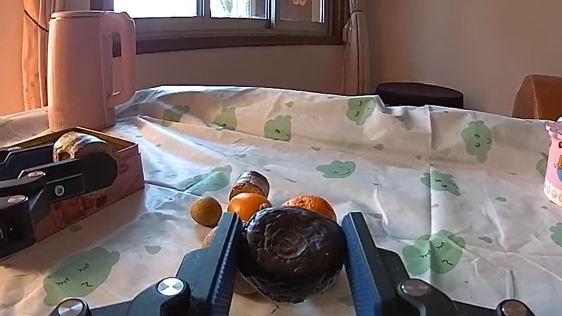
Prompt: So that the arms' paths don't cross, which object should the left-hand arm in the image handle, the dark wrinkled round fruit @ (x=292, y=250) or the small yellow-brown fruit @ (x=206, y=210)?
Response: the small yellow-brown fruit

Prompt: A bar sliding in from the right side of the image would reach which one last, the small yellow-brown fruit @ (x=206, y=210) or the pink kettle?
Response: the pink kettle

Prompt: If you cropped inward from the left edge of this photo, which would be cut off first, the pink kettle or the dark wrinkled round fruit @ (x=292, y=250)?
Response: the pink kettle

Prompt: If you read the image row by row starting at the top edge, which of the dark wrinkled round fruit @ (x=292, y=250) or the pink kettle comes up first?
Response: the pink kettle

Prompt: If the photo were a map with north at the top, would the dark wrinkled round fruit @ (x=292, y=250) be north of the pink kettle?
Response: no

